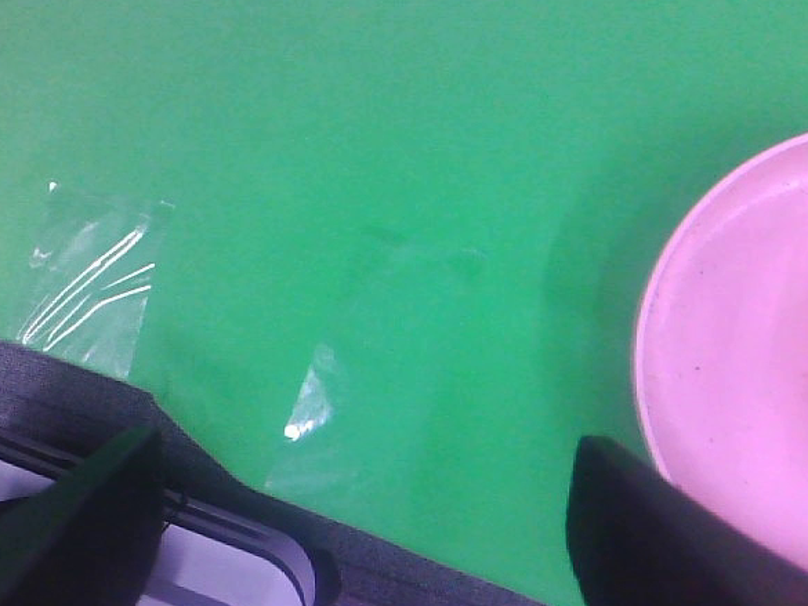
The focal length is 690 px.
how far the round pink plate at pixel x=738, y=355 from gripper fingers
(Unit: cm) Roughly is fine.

22

